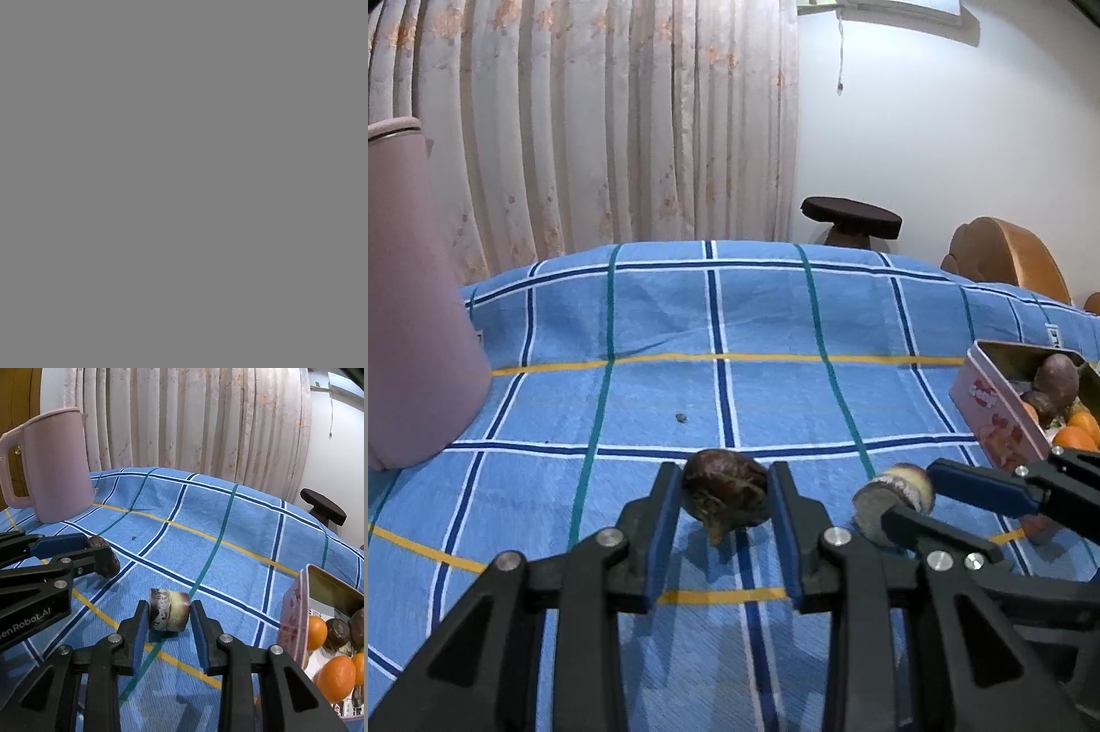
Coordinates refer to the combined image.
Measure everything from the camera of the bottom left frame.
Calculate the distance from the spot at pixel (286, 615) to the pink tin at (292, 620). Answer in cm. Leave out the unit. 1.8
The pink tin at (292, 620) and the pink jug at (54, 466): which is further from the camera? pink jug
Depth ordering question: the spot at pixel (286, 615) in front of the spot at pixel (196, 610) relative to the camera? nope
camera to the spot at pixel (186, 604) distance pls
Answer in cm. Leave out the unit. 11.8
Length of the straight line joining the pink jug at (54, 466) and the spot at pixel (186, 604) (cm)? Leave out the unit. 29.1
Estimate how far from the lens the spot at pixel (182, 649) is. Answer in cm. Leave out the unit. 12.1
